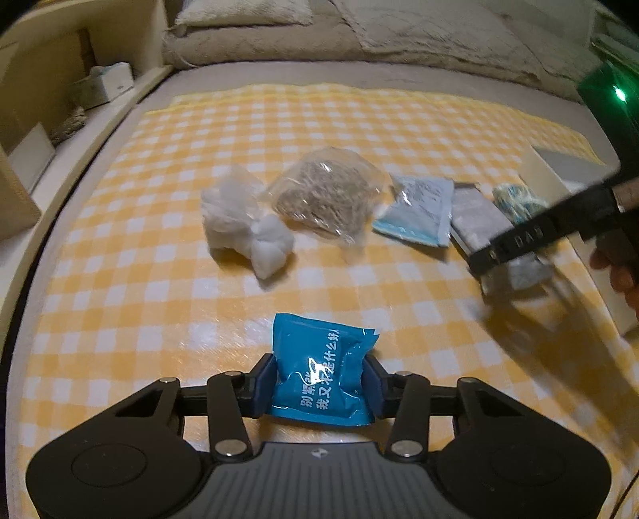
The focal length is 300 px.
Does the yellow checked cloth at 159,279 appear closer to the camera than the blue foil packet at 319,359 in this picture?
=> no
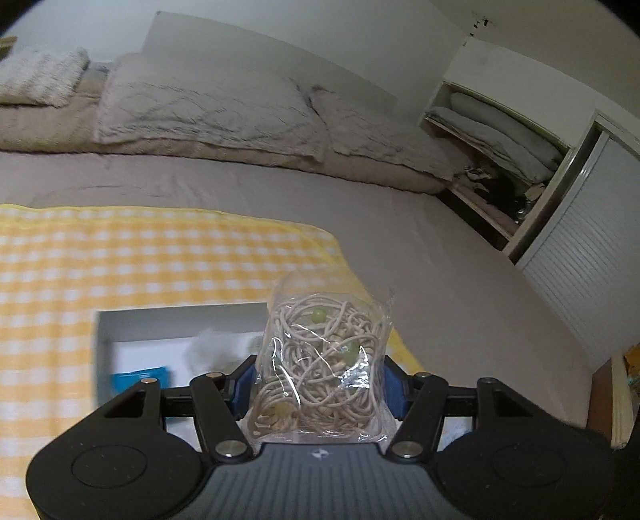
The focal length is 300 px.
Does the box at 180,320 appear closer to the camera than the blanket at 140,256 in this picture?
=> yes
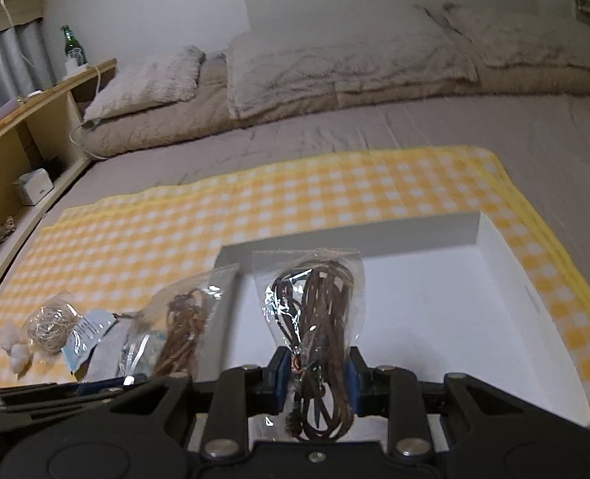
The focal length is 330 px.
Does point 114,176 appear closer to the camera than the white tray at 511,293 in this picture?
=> no
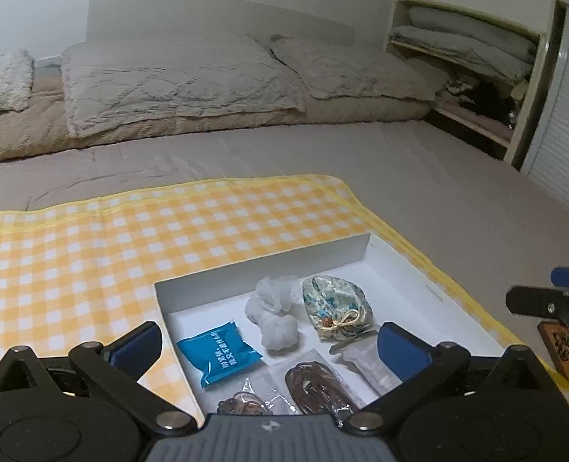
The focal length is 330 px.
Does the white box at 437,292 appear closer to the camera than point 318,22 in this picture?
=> yes
